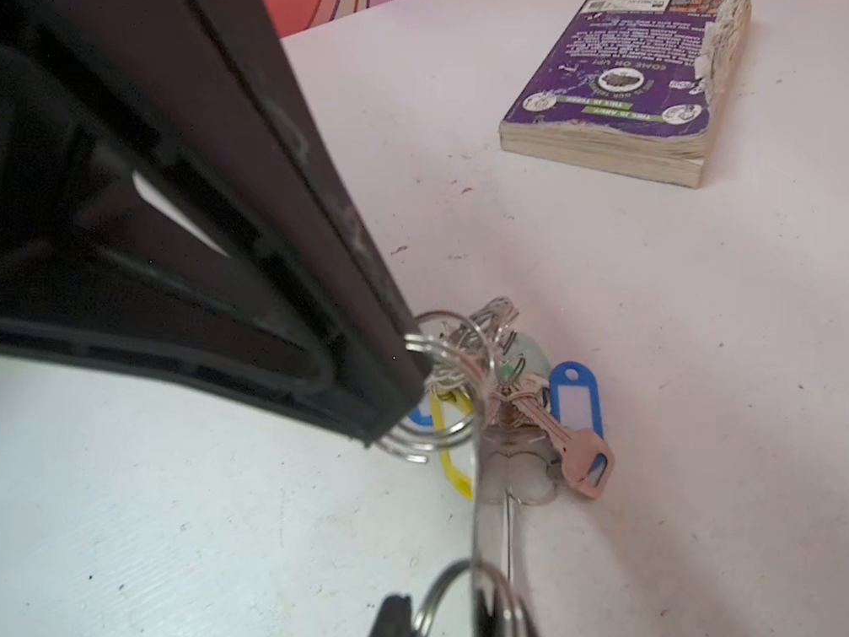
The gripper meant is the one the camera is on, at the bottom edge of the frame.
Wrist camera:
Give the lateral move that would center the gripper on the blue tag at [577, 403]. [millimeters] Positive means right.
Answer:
62
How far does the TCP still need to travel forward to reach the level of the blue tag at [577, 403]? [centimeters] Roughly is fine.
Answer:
14
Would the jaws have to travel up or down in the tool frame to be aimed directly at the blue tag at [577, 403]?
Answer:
down
